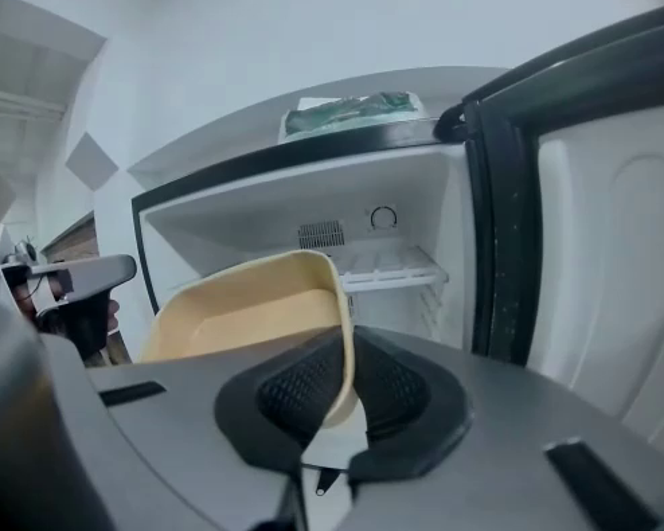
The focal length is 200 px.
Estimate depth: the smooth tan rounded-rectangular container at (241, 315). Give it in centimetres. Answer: around 17.1 centimetres
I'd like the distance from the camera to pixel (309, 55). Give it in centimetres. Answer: around 32.6 centimetres
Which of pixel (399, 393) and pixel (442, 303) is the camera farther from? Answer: pixel (442, 303)
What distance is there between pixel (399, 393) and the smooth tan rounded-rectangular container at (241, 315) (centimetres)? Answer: around 14.2 centimetres
